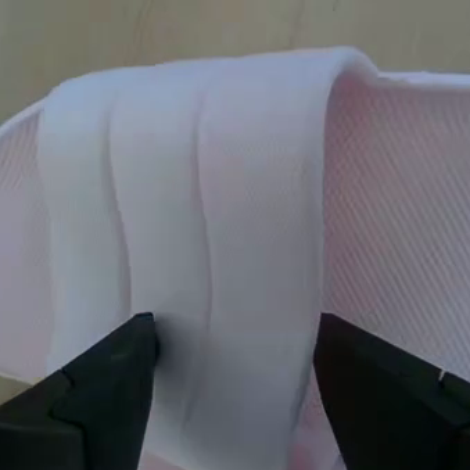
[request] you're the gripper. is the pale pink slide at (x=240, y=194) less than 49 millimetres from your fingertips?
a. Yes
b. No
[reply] a
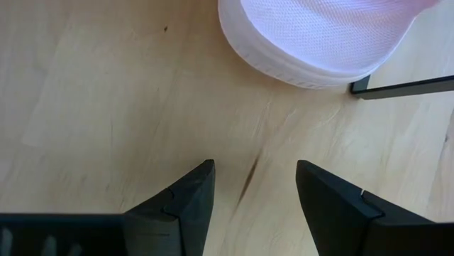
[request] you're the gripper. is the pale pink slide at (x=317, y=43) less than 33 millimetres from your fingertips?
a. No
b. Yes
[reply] a
